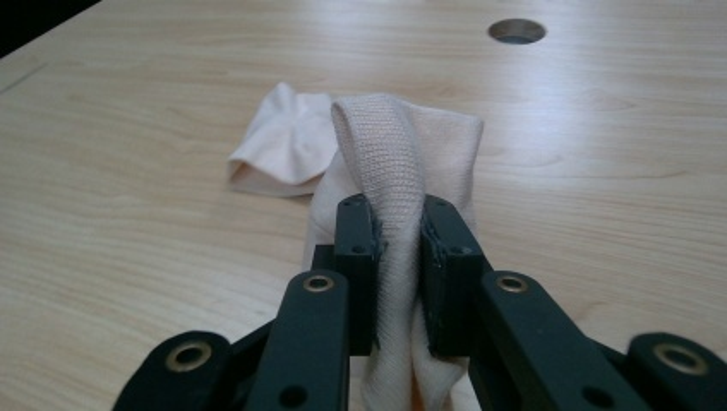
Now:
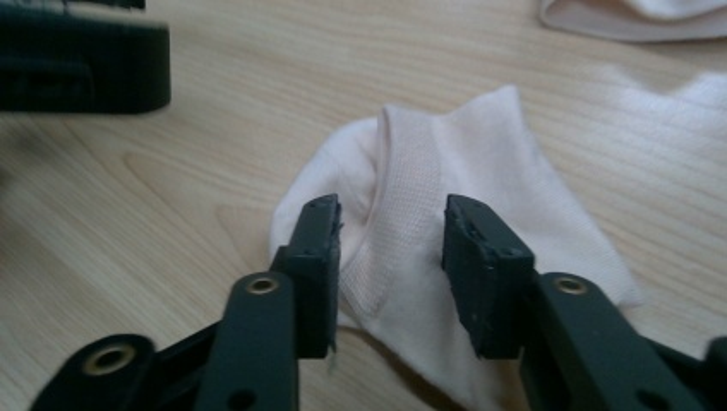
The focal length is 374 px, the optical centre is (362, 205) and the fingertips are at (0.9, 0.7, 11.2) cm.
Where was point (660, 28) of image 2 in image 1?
[296, 188]
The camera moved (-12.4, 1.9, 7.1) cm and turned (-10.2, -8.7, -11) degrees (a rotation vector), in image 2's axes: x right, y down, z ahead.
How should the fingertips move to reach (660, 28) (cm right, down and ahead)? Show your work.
Match in image 1: (296, 188)
Lens distortion: small
Without the rotation = (296, 188) rotated by (10.2, 8.7, 11) degrees = (363, 114)
Parallax in x = 363 − 660 = -297 px
Pixels from centre = 363 − 362 = 1 px
Depth = (focal length × move right − pixels from centre × move ahead) / parallax = (374 × (-12.4) − 1 × 7.1) / (-297) = (-4637.6 − 7.1) / (-297) = -4644.7 / (-297) = 15.6 cm
Right of the camera = (x − centre x) × depth / focal length = (660 − 362) × 15.6 / 374 = 12.4 cm
Down from the camera = (y − centre y) × depth / focal length = (28 − 205) × 15.6 / 374 = -7.4 cm
Offset = (right, down, depth) − fingertips = (12.4, -7.4, 15.6) − (0.9, 0.7, 11.2) = (11.5, -8.1, 4.4) cm
Would closing now pinch that exact spot? no
